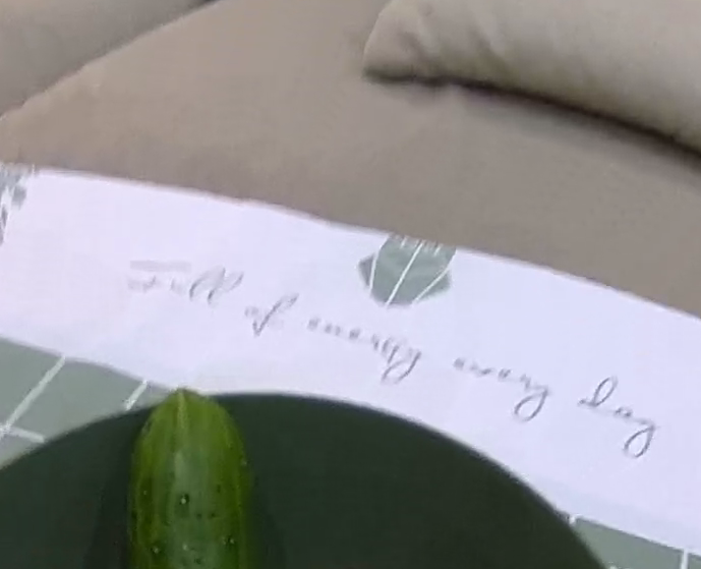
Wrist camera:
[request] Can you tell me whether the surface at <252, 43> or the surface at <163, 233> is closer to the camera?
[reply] the surface at <163, 233>
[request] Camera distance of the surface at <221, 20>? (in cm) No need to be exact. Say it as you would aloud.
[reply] seventy-three centimetres
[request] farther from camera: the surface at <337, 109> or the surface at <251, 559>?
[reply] the surface at <337, 109>
